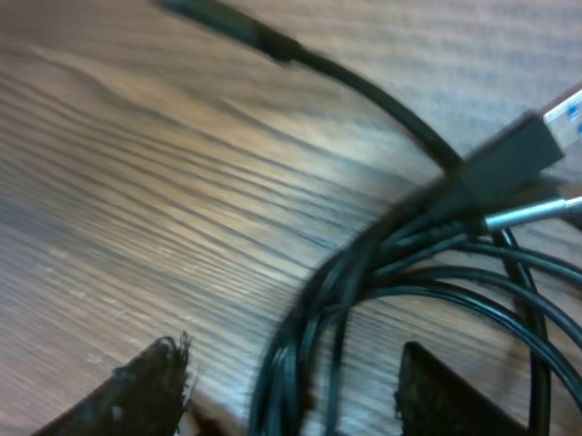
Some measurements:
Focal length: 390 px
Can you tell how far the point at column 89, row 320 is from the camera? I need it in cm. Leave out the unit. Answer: 17.0
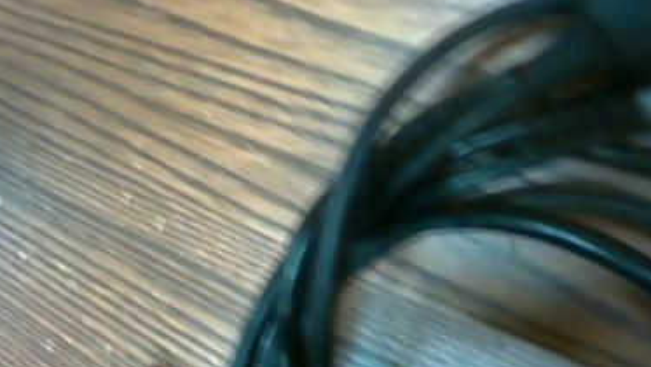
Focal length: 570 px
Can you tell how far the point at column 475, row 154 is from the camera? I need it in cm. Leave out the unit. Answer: 10.6
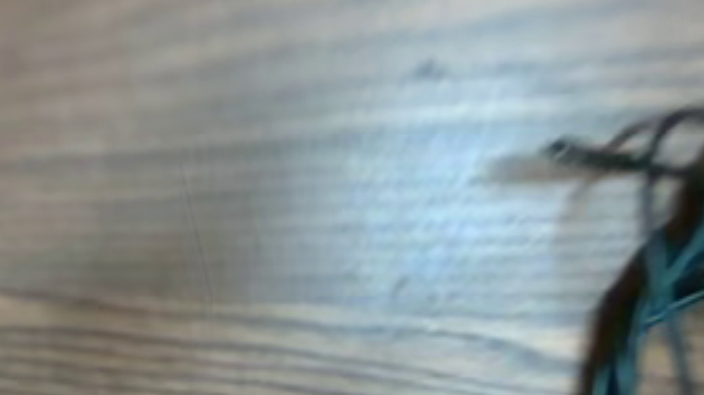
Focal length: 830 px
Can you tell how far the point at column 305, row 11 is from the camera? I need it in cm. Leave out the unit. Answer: 28.9
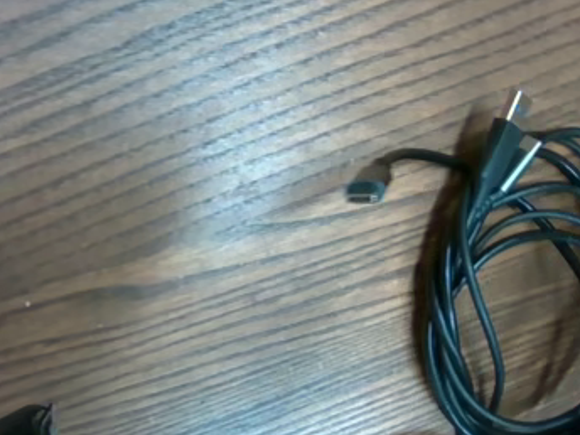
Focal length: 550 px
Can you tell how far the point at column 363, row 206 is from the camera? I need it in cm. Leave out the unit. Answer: 23.2
